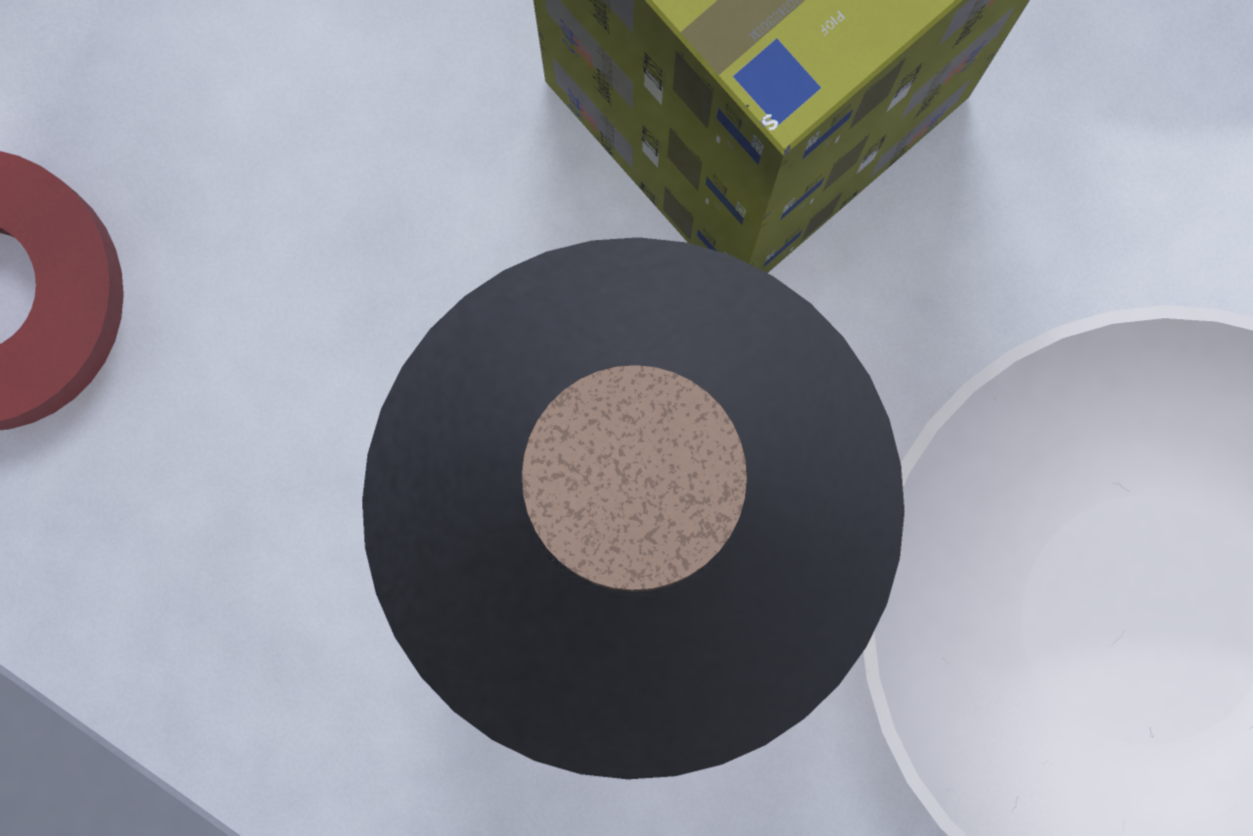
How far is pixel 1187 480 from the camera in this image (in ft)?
2.207

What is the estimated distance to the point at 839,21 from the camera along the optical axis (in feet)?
1.576

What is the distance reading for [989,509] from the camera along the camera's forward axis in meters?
0.666

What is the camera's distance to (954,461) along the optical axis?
0.652 metres

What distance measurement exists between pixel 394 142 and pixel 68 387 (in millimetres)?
101

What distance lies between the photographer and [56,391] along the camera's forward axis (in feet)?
2.165

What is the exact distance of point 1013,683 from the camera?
0.669 metres

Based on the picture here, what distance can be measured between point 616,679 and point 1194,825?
28.8 cm

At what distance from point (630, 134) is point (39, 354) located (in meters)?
0.155

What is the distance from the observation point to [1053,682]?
2.195ft

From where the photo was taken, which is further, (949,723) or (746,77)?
(949,723)

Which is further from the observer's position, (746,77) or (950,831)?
(950,831)

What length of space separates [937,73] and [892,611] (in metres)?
0.141

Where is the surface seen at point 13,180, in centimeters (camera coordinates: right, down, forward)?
(-14.9, -5.8, 66.4)

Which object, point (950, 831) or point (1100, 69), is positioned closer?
point (950, 831)

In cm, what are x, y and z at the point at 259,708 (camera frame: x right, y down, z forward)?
(-9.0, 7.1, 67.3)

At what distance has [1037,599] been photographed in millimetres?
671
